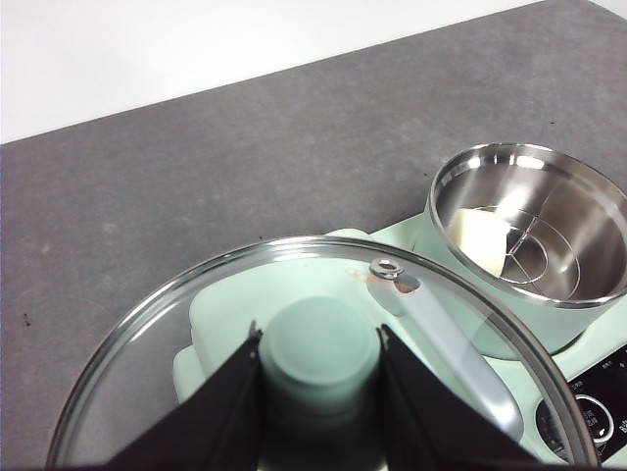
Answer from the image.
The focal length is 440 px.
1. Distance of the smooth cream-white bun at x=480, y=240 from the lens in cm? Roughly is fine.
approximately 34 cm
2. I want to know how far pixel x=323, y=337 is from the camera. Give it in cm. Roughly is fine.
approximately 11 cm
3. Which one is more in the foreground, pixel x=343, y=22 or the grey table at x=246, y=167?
the grey table at x=246, y=167
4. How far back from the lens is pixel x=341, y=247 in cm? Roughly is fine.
approximately 19 cm
